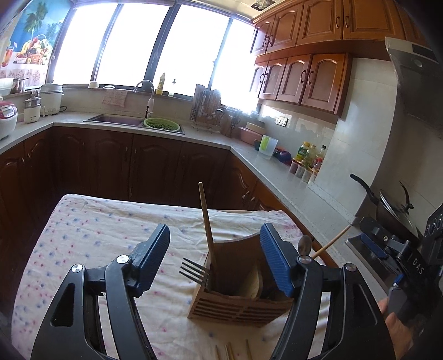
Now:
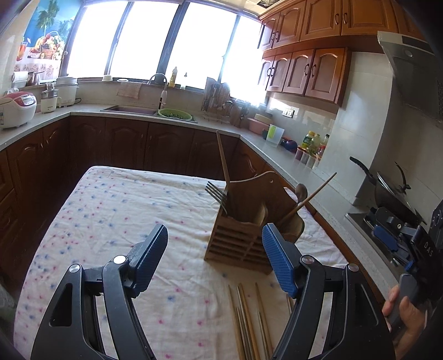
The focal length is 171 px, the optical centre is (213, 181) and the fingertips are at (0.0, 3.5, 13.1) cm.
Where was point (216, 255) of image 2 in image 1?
[202, 316]
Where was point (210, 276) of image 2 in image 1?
[195, 337]
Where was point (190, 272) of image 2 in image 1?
[173, 334]
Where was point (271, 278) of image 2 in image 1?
[264, 330]
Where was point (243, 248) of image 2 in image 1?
[232, 313]
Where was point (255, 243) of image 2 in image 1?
[246, 310]
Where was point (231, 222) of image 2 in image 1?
[217, 297]
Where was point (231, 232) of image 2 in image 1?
[218, 304]
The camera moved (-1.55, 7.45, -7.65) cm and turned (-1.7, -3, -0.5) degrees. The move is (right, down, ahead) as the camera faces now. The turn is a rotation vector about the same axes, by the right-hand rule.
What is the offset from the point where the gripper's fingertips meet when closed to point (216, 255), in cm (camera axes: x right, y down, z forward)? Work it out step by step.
Match in image 1: (202, 316)
Lens distortion: too large to triangulate
Estimated depth: about 29.4 cm
Right of the camera: about 0.7 cm
Down from the camera: about 13.4 cm
From the fingertips = (right, down, depth) - fingertips = (0.7, 13.4, 29.4) - (0.0, 3.5, 13.1) = (0.7, 9.9, 16.3) cm
If I closed now, would that point be between the fingertips? no
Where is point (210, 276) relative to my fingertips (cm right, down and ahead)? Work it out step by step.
Match in image 1: (195, 337)
Lens distortion: too large to triangulate
Estimated depth: about 27.4 cm
Right of the camera: about -0.6 cm
Down from the camera: about 16.9 cm
From the fingertips = (right, down, depth) - fingertips = (-0.6, 16.9, 27.4) - (0.0, 3.5, 13.1) = (-0.6, 13.4, 14.3) cm
If I closed now, would that point be between the fingertips? no
